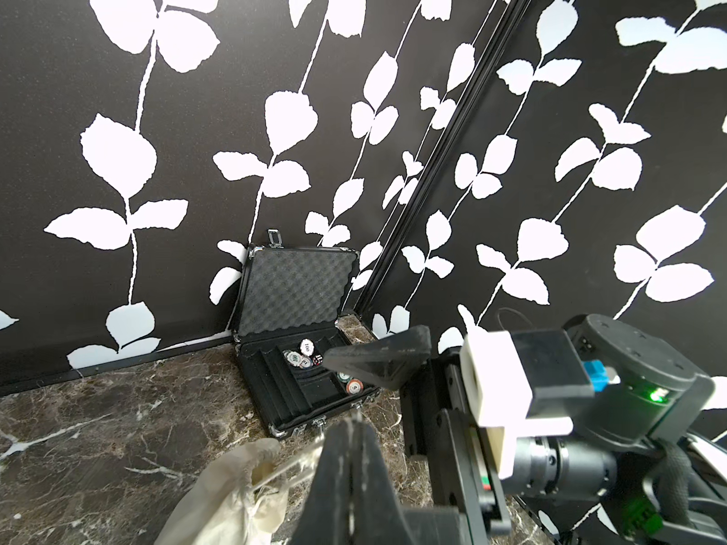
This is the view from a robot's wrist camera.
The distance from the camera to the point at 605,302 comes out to 25.8in.
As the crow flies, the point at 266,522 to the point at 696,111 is 33.4in.
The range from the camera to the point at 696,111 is 21.7in.
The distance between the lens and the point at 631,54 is 23.5in.
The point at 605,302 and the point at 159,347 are 36.5in apart.
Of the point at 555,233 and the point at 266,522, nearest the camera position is the point at 266,522.
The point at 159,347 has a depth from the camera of 24.2in.
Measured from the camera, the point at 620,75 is 24.1in away.
